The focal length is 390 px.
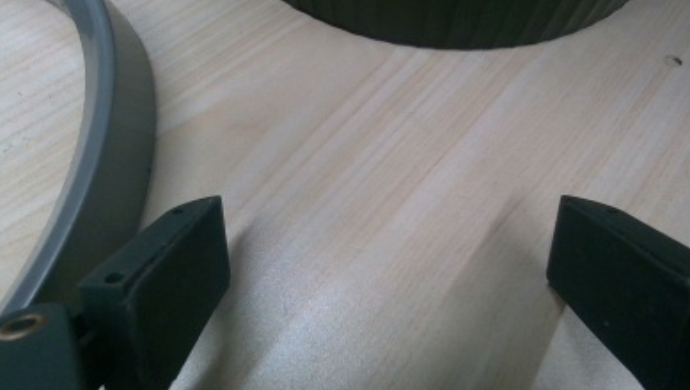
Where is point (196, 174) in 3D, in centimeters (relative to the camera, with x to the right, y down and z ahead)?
(-4.5, -0.6, 11.7)

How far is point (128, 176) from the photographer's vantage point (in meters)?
0.10

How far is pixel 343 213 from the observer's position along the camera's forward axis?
110 mm

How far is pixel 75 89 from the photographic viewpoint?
13.3 centimetres

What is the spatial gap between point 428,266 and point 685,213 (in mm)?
78

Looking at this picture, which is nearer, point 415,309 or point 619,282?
point 619,282

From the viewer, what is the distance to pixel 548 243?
0.10m

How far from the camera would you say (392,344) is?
0.308 ft

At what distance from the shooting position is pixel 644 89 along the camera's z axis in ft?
0.43

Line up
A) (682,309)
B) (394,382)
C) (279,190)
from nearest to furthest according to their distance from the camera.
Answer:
(682,309) < (394,382) < (279,190)

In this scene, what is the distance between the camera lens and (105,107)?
0.10m

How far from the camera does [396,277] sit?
0.10 m

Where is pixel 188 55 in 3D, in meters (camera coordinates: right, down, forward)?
(-0.057, -0.051, 0.140)

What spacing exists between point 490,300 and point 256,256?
0.06 metres

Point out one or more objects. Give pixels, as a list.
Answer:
- ring (109,156)

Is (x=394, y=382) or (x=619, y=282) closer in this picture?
(x=619, y=282)

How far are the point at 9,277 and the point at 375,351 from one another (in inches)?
3.84

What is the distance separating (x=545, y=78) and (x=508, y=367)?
98 millimetres
